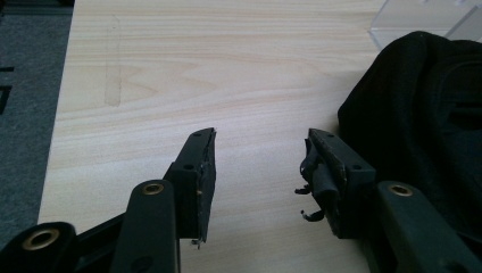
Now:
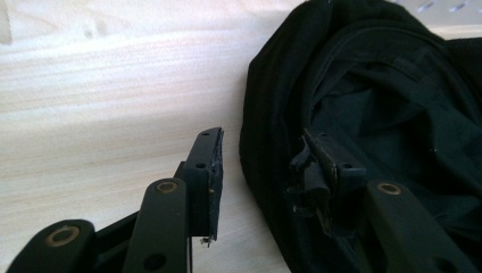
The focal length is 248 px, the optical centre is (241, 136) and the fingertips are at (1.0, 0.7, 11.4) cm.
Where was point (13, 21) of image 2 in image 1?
[123, 88]
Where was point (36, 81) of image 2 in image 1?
[135, 135]
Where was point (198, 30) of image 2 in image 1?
[278, 89]
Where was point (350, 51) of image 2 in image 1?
[448, 90]
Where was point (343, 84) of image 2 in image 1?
[453, 125]
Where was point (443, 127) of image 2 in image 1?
out of view
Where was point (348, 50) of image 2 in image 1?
[446, 88]
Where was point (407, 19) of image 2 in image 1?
out of view
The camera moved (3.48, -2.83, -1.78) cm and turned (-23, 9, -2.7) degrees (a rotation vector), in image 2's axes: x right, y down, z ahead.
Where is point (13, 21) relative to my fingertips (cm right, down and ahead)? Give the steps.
Same point in image 1: (123, 88)
Lens distortion: small
Corrected for the turn = (123, 88) rotated by (23, -9, 2.7) degrees = (45, -53)
Disparity in y = -53 - 21 = -74 px
Pixels from centre = -53 - 136 = -189 px
Depth = (focal length * move down - pixels from centre * move ahead) / disparity = (248 * (-2.83) - (-189) * (-1.78)) / (-74) = (-701.84 - 336.42) / (-74) = -1038.26 / (-74) = 14.0 cm
Right of the camera = (x - centre x) * depth / focal length = (13 - 241) * 14.0 / 248 = -12.9 cm
Down from the camera = (y - centre y) * depth / focal length = (21 - 136) * 14.0 / 248 = -6.5 cm
Offset = (right, down, depth) - fingertips = (-12.9, -6.5, 14.0) - (1.0, 0.7, 11.4) = (-13.9, -7.2, 2.6) cm
Between the fingers? no
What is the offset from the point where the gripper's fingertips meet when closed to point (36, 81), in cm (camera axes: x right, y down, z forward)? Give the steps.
Same point in image 1: (135, 135)
Lens distortion: small
Corrected for the turn = (135, 135) rotated by (23, -9, 2.7) degrees = (74, 17)
Disparity in y = 17 - 81 = -64 px
Pixels from centre = 17 - 136 = -119 px
Depth = (focal length * move down - pixels from centre * move ahead) / disparity = (248 * (-2.83) - (-119) * (-1.78)) / (-64) = (-701.84 - 211.82) / (-64) = -913.66 / (-64) = 14.3 cm
Right of the camera = (x - centre x) * depth / focal length = (36 - 241) * 14.3 / 248 = -11.8 cm
Down from the camera = (y - centre y) * depth / focal length = (81 - 136) * 14.3 / 248 = -3.2 cm
Offset = (right, down, depth) - fingertips = (-11.8, -3.2, 14.3) - (1.0, 0.7, 11.4) = (-12.8, -3.9, 2.9) cm
Between the fingers? no
